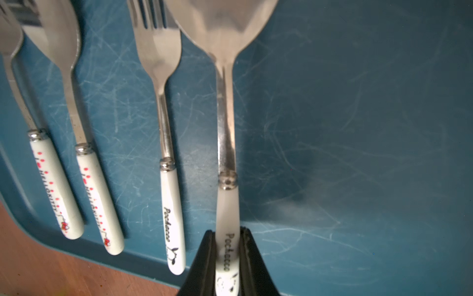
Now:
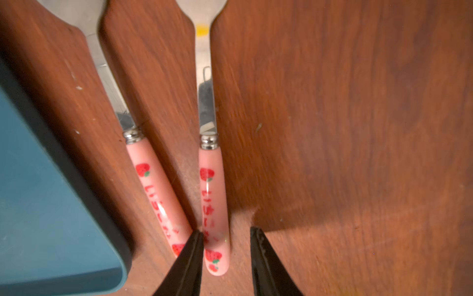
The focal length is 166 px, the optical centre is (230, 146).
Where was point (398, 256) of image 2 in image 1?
out of view
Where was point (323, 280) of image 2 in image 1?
out of view
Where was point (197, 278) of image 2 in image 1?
on the gripper
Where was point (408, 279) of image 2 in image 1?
out of view
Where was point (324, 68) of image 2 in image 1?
out of view
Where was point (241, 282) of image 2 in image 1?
out of view
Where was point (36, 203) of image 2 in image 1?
out of view
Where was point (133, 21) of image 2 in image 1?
out of view
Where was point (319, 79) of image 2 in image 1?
out of view
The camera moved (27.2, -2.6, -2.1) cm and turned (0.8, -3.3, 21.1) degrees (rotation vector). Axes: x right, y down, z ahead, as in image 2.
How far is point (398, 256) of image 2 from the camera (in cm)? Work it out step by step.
Match in image 1: out of view, so can't triangulate
Depth by eye ≈ 9.1 cm
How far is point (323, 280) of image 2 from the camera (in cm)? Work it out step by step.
Match in image 1: out of view, so can't triangulate
Depth by eye ≈ 10.4 cm
